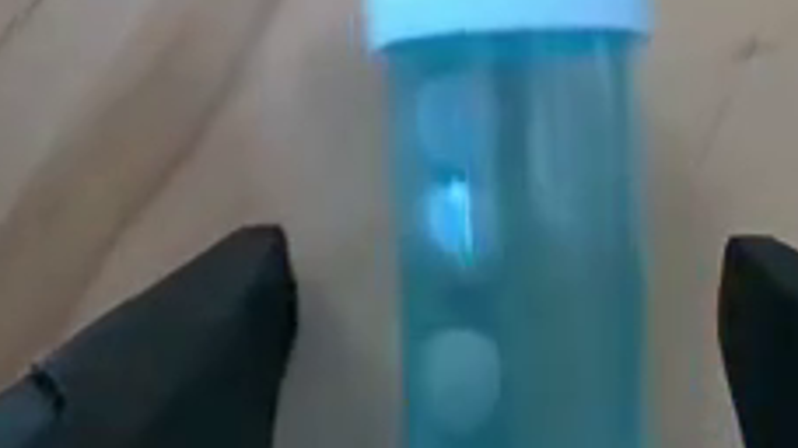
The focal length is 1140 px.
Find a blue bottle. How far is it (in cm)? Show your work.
Position in the image: (505, 334)
Opposite edges: (400, 324), (642, 319)
Size in pixels = √((642 − 400)² + (324 − 319)²) = 242 px
Physical size ≈ 2.4 cm
Depth = focal length × physical size ÷ size in pixels = 1140 × 2.4 ÷ 242 = 11.3 cm
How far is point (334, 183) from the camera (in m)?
0.118
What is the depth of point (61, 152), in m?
0.109
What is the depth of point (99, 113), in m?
0.111
